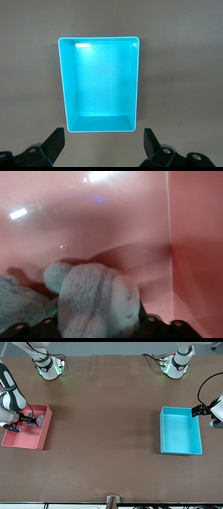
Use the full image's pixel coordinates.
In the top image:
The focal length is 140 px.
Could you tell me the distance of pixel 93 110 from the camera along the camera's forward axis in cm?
56.9

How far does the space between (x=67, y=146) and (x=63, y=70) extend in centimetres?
37.9

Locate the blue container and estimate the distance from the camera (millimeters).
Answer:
[64, 87], 441 millimeters

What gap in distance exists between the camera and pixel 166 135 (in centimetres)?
60.7

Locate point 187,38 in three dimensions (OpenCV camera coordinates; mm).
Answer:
(280, -173, 499)

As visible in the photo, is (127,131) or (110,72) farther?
(110,72)

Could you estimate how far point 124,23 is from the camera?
48.2 centimetres

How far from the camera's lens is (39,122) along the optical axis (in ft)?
1.90

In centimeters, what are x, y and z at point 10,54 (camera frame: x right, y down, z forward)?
(-38.4, -11.4, 50.3)

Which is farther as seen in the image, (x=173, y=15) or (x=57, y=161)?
(x=57, y=161)

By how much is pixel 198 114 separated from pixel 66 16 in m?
0.66

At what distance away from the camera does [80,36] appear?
19.31 inches

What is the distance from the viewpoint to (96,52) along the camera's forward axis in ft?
1.66

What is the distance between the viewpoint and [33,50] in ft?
1.64

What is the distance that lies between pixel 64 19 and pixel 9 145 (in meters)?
0.60

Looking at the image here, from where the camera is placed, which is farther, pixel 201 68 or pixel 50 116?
pixel 50 116

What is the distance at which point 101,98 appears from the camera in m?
0.56

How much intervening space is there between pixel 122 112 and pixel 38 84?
356mm
